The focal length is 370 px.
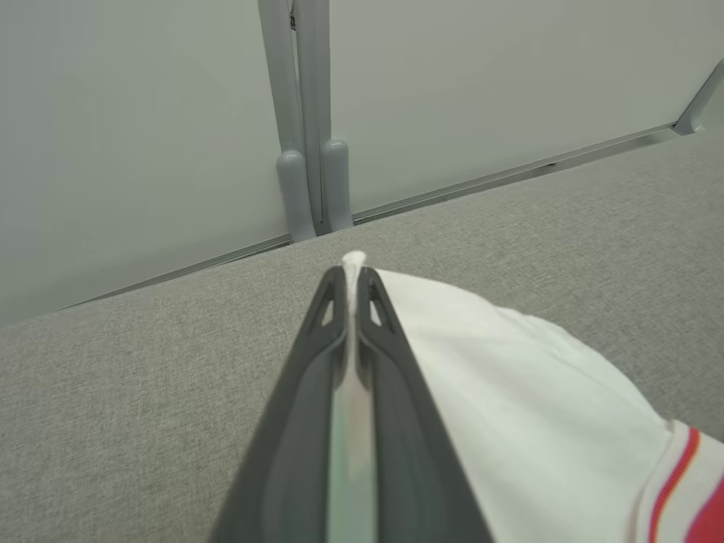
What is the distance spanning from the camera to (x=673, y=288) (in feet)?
0.741

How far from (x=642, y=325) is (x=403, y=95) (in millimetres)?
388

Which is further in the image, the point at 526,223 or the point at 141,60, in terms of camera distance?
the point at 141,60

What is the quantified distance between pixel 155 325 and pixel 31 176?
30.6 centimetres

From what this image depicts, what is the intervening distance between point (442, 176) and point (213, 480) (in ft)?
1.895

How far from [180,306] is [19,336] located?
0.094 metres

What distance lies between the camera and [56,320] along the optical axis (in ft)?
0.679

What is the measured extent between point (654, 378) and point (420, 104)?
0.424 metres

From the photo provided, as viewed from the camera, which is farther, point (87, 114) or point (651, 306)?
point (87, 114)

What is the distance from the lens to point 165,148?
1.299 ft

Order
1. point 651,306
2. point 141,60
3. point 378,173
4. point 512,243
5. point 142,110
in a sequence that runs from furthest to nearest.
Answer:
point 378,173 > point 142,110 > point 141,60 > point 512,243 > point 651,306

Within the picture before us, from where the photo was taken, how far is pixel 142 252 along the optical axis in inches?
19.37

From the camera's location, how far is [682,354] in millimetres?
196

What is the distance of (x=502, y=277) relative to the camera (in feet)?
0.751

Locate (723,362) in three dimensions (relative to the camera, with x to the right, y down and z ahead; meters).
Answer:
(0.187, 0.047, 0.194)

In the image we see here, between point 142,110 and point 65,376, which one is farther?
point 142,110

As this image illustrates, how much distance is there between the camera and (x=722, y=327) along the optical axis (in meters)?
0.208

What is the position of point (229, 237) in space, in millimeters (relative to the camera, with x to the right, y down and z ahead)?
(-198, -51, 539)

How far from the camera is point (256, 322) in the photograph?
20.5cm

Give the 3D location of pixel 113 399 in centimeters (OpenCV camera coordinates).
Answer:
(-12.1, 6.2, 17.1)

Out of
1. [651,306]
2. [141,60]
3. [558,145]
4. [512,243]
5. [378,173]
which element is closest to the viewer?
[651,306]

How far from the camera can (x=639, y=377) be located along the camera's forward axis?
0.613 ft

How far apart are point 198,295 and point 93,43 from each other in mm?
272
